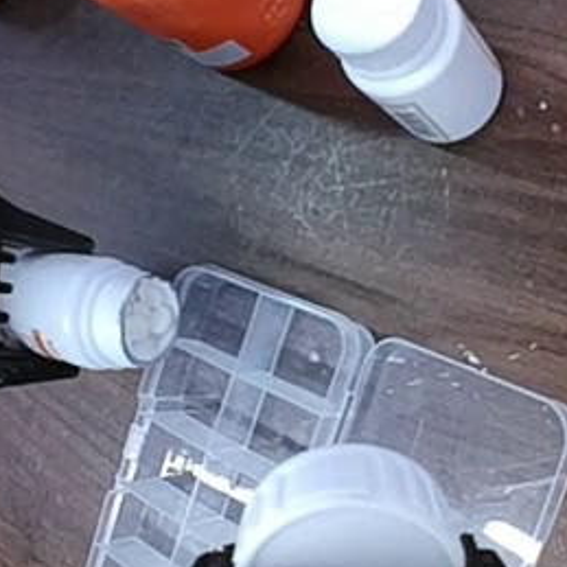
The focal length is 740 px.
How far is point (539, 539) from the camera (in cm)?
17.3
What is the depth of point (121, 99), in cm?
28.8
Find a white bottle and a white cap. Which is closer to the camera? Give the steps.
White bottle: at (406, 40), depth ≈ 16.5 cm
White cap: at (349, 554), depth ≈ 8.0 cm
Comparison: 8.0 < 16.5
Closer to the camera: white cap
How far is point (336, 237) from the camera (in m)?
0.225
